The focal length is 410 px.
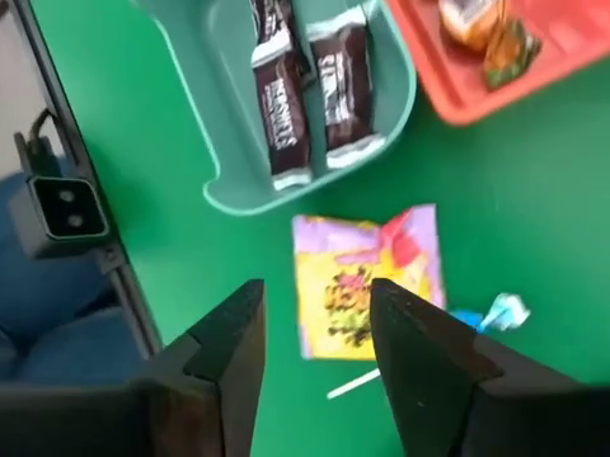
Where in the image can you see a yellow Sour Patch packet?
(365, 279)

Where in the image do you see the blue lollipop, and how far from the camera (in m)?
[488, 315], 0.199 m

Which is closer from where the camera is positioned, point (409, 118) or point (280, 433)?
point (409, 118)

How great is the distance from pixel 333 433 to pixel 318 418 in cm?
1.1

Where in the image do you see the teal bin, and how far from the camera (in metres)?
(228,151), 0.218 metres

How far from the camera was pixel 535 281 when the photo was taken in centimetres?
19.5

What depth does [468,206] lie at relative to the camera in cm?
20.4

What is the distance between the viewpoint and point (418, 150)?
0.211m

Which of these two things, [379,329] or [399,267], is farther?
[399,267]

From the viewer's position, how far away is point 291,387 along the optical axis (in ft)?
0.787

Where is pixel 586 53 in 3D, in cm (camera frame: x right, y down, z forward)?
(9.0, -5.6, 13.6)

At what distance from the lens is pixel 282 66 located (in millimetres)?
206

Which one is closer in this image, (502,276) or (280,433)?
(502,276)

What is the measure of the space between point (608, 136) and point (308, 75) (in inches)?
5.53

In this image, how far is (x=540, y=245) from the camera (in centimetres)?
19.3

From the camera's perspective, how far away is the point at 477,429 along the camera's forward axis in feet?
0.210

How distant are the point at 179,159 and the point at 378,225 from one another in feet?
0.441

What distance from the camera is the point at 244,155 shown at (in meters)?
0.231

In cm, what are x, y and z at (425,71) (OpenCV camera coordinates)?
(4.4, -5.8, 15.4)

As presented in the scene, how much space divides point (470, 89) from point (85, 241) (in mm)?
235
